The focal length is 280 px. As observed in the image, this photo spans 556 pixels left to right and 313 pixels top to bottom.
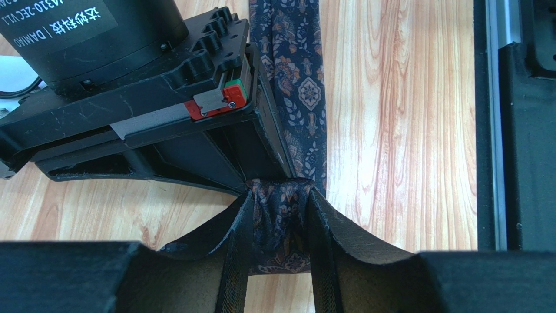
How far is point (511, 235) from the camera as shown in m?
0.180

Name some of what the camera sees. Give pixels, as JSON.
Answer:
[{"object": "tie", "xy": [297, 84]}]

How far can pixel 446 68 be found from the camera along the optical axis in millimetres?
205

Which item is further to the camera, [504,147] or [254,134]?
[504,147]

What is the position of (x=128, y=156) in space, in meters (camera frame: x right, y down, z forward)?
(-0.066, -0.001, 0.121)

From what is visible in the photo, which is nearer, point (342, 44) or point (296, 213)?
point (296, 213)

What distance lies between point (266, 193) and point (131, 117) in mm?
69

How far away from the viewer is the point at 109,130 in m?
0.103

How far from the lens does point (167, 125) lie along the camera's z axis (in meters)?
0.098

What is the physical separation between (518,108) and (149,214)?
0.262 metres

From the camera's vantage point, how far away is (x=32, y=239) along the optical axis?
0.166 m

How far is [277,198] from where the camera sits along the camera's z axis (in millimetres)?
137

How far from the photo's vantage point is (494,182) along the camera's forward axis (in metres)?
0.188

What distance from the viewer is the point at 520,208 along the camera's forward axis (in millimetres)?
183

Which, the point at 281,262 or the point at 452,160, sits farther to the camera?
the point at 452,160

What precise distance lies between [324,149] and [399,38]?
107 millimetres

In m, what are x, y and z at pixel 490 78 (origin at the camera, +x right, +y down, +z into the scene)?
(0.154, -0.060, 0.206)

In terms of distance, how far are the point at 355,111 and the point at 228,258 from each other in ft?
0.495
